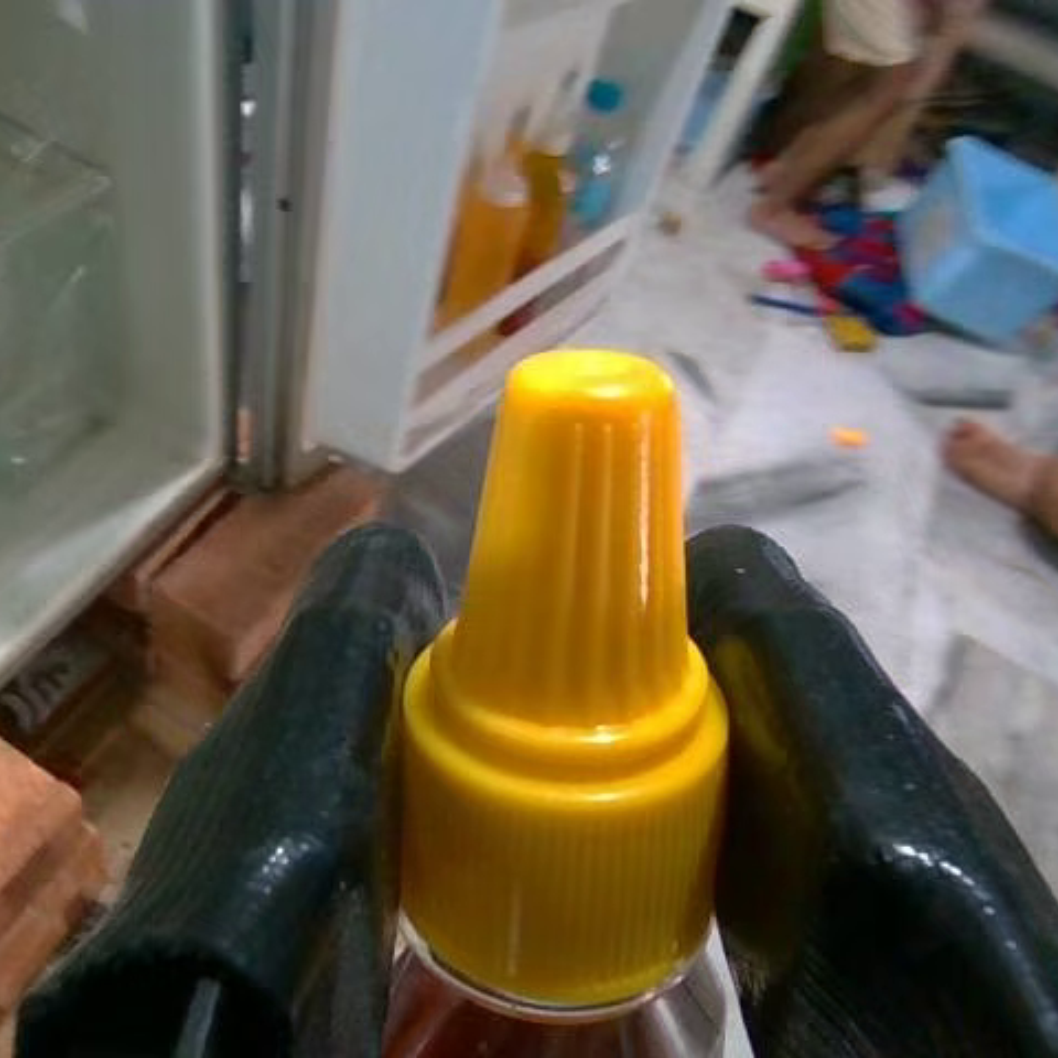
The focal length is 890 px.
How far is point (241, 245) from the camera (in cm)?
55.0
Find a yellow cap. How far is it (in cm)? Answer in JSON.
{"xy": [571, 530], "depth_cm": 6.4}
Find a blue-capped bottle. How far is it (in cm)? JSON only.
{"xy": [589, 155], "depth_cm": 72.4}
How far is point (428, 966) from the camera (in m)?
0.074
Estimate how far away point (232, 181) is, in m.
0.515
